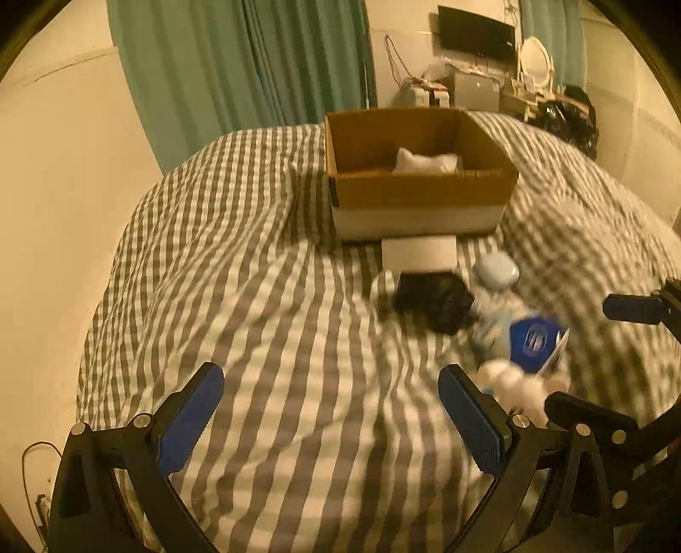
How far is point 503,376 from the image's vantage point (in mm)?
162

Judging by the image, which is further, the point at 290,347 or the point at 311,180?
the point at 311,180

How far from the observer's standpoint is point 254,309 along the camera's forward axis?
0.180 metres

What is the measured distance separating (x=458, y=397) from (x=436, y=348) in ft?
0.448

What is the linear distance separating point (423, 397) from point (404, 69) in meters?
2.279

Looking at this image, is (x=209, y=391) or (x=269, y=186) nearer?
(x=209, y=391)

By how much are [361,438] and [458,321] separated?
0.151 m

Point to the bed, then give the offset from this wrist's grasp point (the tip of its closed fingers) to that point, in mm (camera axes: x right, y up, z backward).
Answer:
(264, 323), offset (-48, 12, -45)

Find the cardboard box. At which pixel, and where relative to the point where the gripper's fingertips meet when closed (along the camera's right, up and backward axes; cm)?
[419, 194], offset (8.9, 13.6, -12.2)

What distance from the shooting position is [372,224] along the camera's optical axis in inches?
11.23

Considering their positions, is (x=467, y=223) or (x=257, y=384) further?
(x=467, y=223)

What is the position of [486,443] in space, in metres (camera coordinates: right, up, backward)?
(0.048, -0.048, -0.063)

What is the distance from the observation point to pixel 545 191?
11.11 inches

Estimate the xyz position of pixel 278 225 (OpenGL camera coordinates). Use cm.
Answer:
(-6.2, 7.4, -28.8)

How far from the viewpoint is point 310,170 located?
394mm

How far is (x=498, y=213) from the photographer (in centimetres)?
26.7

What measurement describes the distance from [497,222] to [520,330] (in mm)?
160

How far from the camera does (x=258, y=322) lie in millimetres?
174

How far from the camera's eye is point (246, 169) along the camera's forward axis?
14.43 inches
